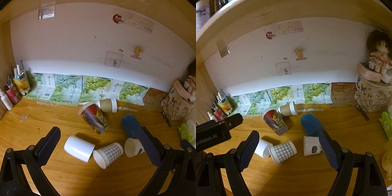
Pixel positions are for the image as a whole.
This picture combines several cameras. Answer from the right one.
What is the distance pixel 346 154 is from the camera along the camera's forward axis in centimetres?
6.2

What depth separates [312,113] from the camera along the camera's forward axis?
44.8 centimetres

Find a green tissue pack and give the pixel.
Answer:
[390, 125]

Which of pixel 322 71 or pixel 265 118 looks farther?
pixel 322 71

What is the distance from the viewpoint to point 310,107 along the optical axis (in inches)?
19.14

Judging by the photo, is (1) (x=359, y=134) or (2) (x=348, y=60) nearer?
(1) (x=359, y=134)

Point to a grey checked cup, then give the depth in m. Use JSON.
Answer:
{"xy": [282, 151], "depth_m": 0.258}

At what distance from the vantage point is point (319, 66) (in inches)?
16.35

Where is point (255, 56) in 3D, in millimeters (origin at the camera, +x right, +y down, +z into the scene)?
(-186, -207, 403)

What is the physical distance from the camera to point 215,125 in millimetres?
67

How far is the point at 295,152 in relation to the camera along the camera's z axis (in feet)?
0.897

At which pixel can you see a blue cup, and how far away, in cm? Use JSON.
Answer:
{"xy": [311, 124], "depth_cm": 33.0}

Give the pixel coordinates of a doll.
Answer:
(381,57)

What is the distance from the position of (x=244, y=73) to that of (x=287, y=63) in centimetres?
24.8

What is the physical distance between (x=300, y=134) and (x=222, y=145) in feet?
1.416

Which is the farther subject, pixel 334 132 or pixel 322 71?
pixel 322 71

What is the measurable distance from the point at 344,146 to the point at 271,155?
0.874 ft

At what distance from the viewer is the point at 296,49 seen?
14.82 inches

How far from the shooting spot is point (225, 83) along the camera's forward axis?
500 mm

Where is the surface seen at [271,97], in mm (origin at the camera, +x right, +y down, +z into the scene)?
(-133, -7, 548)

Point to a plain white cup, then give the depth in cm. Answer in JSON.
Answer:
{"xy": [263, 147], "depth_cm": 27.8}

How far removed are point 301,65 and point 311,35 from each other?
15.4 cm

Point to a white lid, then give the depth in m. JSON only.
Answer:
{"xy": [293, 108], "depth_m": 0.412}
